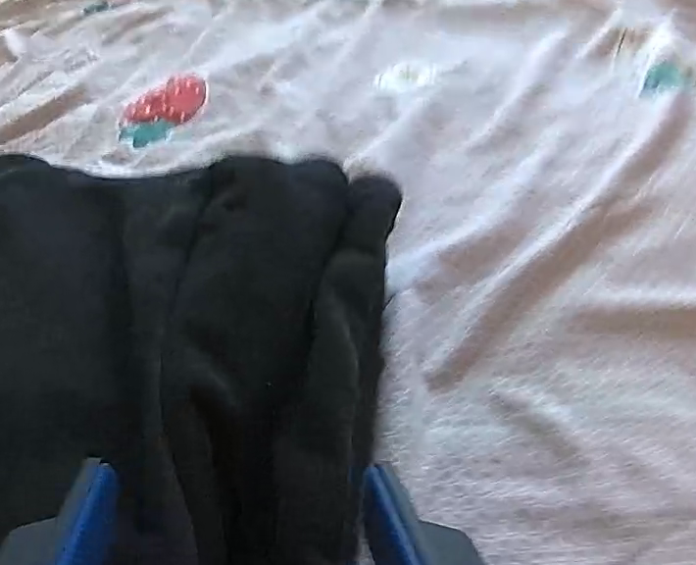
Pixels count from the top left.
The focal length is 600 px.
(1) How far away does pixel [273, 30] sit from the point where this was shot?
Solution: 15.2 inches
(2) From where this photo was taken, how far away is pixel [644, 246]?
Solution: 8.1 inches
(3) how far the garment seen at [68, 350] from pixel [240, 184]
Solution: 2.9 inches
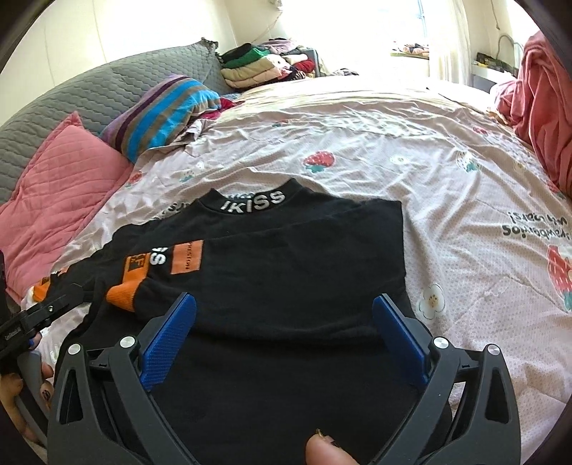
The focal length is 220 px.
(4) How far away does pixel [156, 364] sit from the point where this was shot?
Solution: 2.5 inches
(5) From where this photo was taken, how far away is the bedsheet seen at [465, 215]?
Solution: 8.3 inches
(6) how far the sweatshirt seen at [286, 286] from the bedsheet seen at [465, 215]
Solution: 9.6 inches
